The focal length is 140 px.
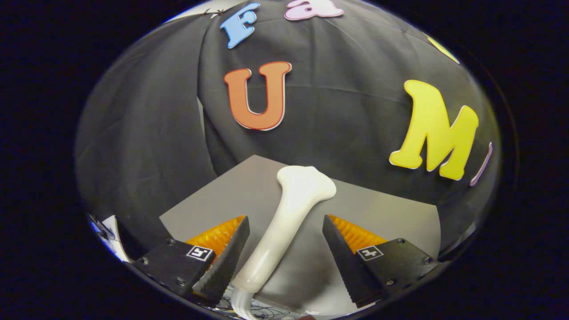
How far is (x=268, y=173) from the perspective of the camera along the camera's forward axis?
0.988 feet

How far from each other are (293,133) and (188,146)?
469mm

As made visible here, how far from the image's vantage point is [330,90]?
35.8cm

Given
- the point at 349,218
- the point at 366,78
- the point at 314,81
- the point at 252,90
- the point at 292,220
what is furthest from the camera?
the point at 252,90

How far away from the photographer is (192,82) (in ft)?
1.36

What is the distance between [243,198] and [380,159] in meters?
0.41

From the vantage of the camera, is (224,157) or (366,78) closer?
(366,78)

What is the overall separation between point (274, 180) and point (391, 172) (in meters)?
0.38

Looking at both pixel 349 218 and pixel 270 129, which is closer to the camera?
pixel 349 218

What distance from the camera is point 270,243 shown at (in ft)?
0.42

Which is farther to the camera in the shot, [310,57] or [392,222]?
[310,57]

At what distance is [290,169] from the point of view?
0.834ft

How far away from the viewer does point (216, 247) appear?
3.03 inches

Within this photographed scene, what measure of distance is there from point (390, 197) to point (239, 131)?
58.1 centimetres

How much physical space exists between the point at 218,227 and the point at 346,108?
431 millimetres

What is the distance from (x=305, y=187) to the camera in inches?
8.15

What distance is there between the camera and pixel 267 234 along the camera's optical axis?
143 mm

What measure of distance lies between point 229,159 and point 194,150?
0.18 metres

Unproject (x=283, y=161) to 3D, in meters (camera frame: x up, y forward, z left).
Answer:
(0.003, 0.562, 0.020)

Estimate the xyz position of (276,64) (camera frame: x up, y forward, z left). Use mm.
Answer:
(365, 360, 38)

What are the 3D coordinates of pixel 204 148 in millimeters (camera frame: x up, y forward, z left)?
(74, 599, 403)

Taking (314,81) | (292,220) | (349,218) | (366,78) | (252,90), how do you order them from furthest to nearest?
1. (252,90)
2. (314,81)
3. (366,78)
4. (349,218)
5. (292,220)

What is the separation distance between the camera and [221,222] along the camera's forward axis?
0.17m
